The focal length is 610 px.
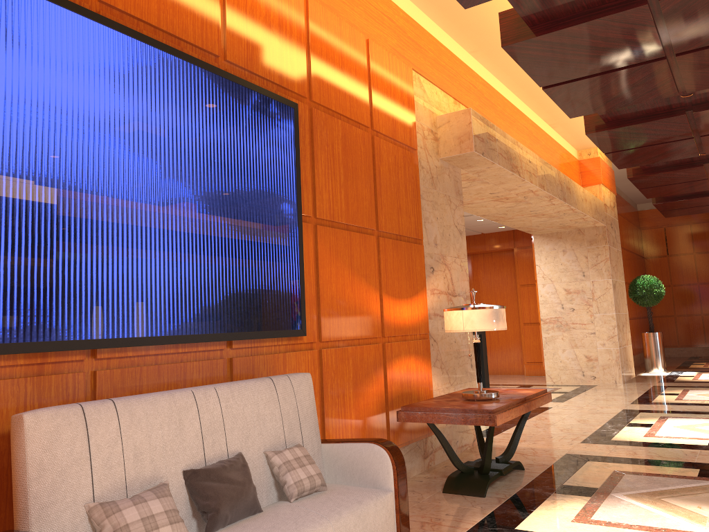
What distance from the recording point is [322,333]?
3908 mm

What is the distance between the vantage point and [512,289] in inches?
526

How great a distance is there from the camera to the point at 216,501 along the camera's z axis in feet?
8.01

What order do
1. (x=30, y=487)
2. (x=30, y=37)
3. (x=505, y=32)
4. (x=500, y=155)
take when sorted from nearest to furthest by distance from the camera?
(x=30, y=487) < (x=30, y=37) < (x=505, y=32) < (x=500, y=155)

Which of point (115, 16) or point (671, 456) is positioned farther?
point (671, 456)

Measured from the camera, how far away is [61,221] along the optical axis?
96.0 inches

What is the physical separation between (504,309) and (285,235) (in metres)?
1.79

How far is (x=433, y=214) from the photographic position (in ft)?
18.5

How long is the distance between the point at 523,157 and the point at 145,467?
18.9ft

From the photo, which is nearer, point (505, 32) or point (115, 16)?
point (115, 16)

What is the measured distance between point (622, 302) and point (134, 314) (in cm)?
1055

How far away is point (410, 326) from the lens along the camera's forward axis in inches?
193

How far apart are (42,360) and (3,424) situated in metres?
0.26

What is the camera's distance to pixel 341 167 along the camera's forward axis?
4.33 meters

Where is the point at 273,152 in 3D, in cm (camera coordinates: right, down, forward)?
(-48, -53, 362)

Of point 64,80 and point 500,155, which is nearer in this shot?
point 64,80

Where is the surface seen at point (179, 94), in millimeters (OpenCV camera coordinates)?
(-868, -729, 3048)

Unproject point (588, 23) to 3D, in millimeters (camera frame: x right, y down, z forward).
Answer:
(1709, -1591, 4488)

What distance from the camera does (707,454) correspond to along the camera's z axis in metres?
5.02

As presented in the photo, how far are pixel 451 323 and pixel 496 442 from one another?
6.97 ft

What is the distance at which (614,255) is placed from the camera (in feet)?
36.8

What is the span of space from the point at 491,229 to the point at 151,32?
383 inches

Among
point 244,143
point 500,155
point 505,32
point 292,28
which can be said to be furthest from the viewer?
point 500,155
